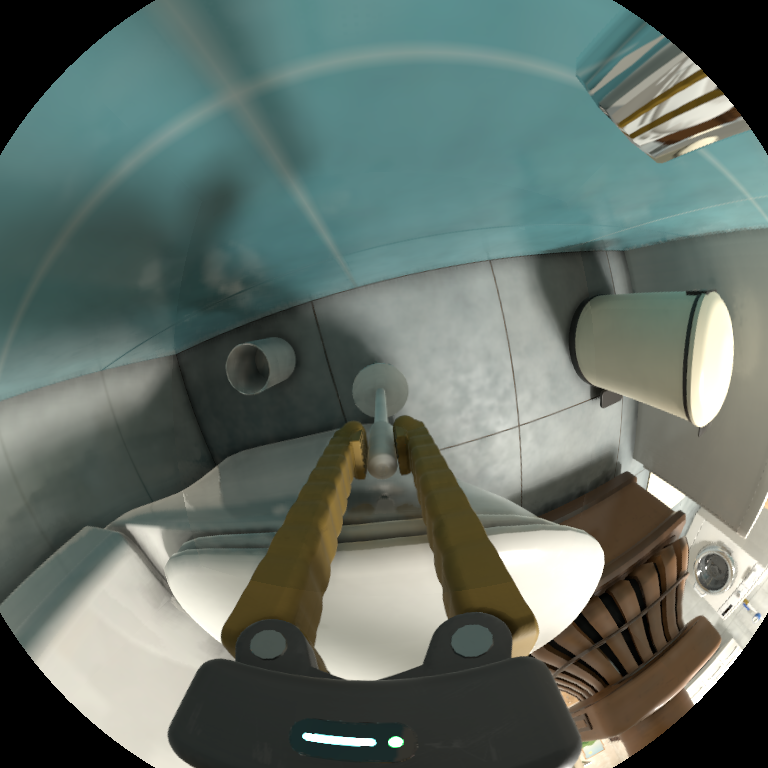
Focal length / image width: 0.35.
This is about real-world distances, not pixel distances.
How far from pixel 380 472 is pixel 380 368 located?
25.2 cm

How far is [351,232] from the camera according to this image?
22.1 centimetres

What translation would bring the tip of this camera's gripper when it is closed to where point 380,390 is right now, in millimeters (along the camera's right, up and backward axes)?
(-3, 41, -187)

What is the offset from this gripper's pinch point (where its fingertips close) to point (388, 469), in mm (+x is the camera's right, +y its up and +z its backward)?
(6, -14, 32)

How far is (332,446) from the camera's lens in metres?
0.189

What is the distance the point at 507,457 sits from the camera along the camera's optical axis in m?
0.622

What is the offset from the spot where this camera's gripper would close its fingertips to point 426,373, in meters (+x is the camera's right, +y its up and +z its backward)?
(0.094, 0.073, -0.345)

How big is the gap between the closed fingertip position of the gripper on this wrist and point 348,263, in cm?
23.7

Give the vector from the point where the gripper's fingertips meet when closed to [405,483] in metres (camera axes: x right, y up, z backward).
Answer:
(0.023, -0.045, -0.018)

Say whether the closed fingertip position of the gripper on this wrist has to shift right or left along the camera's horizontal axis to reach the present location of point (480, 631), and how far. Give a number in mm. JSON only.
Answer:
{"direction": "right", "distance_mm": 23}

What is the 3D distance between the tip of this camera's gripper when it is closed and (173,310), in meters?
0.282

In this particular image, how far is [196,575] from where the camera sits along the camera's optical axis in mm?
141

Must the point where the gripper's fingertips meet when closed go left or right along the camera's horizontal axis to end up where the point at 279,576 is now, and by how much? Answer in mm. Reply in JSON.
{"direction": "left", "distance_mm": 30}

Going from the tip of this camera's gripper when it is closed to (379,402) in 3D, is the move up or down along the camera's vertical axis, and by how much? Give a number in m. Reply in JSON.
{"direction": "up", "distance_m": 0.027}

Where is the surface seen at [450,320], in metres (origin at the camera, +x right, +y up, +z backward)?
(0.141, 0.135, -0.550)

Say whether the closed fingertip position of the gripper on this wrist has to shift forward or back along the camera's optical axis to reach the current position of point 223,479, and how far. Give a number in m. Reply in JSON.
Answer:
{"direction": "forward", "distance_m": 0.175}

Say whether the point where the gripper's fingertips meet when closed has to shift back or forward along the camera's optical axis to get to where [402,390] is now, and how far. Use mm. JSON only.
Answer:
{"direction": "forward", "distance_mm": 211}

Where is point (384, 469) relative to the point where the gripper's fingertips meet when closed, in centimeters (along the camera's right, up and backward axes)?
(0.3, -1.4, 3.2)
